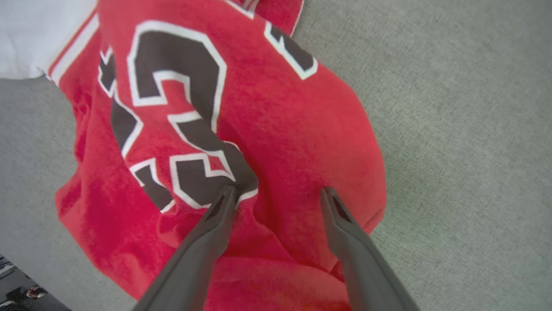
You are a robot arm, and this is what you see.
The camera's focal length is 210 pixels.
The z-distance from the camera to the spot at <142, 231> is 0.12 metres.
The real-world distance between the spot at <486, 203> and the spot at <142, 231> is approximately 0.22 metres.
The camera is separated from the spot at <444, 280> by 0.14 metres.
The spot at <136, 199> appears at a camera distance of 0.12 metres.
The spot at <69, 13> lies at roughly 0.14 metres from the camera.
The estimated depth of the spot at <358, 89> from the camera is 0.14 metres.
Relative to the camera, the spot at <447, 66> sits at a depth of 0.14 metres.
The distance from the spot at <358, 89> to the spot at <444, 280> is 0.14 metres.
